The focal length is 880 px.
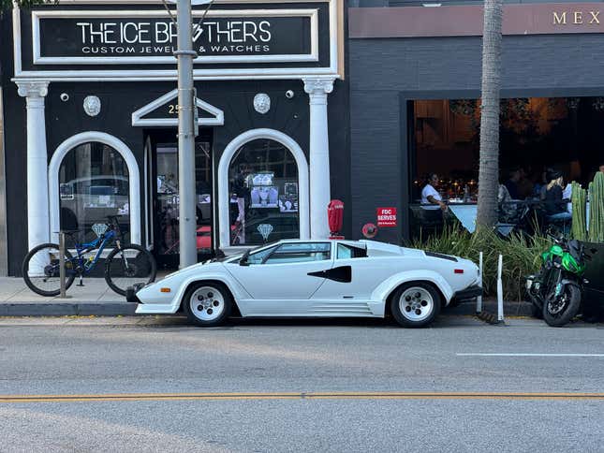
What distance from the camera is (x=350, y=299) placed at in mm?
11648

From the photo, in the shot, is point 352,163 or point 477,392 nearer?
point 477,392

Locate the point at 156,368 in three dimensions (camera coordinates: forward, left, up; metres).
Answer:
(8.73, 1.43, -1.40)

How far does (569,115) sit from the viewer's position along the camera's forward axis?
58.8ft

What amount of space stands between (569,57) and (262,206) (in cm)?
644

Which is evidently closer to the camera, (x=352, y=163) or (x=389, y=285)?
(x=389, y=285)

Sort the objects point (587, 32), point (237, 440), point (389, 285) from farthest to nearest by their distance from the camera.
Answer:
point (587, 32) → point (389, 285) → point (237, 440)

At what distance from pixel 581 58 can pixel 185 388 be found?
11829 mm

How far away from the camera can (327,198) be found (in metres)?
16.6

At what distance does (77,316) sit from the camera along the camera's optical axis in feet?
42.4

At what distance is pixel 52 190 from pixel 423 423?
1149 cm

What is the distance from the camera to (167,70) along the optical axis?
1636 centimetres

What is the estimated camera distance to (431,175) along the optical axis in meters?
17.6

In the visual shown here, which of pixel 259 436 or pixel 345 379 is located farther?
pixel 345 379

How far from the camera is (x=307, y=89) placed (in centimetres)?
1639

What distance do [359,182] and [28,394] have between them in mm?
10069

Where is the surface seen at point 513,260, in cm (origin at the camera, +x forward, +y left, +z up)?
(1352, -324, -52)

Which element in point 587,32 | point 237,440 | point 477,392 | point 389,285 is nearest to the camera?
point 237,440

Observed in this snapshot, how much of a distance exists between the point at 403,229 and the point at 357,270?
538 cm

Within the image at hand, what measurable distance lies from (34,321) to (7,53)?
608 centimetres

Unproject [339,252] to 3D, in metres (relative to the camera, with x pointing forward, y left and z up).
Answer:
(11.84, -0.50, -0.35)

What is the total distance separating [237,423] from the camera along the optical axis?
6590 millimetres

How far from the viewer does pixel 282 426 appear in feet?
21.3
